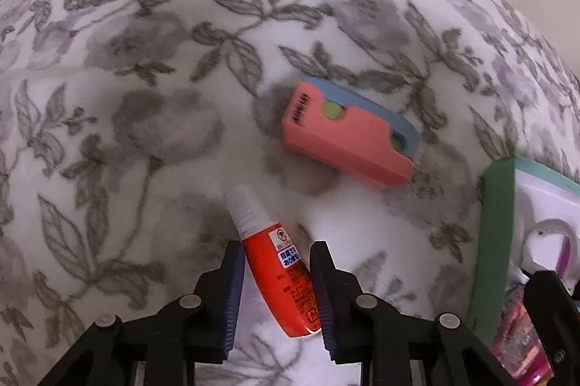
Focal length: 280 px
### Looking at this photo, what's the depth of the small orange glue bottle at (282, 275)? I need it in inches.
4.4 inches

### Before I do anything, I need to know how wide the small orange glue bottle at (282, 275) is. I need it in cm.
2.3 centimeters

